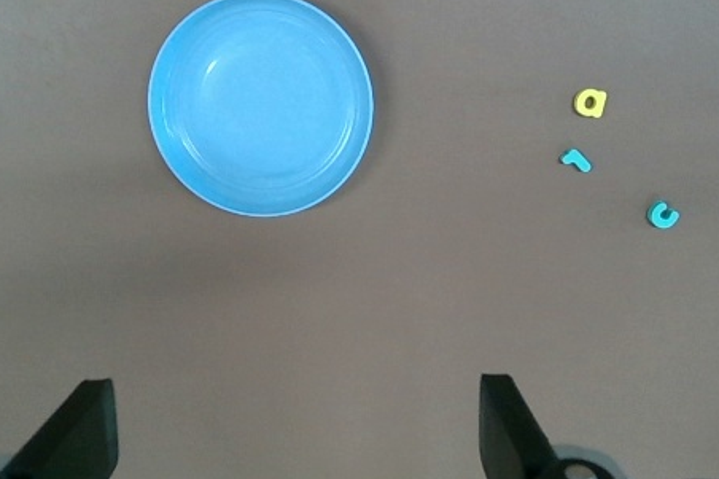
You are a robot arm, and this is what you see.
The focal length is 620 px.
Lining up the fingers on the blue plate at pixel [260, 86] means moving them 6.3 centimetres left and 9.2 centimetres up.
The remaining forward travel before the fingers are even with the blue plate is 40.1 centimetres.
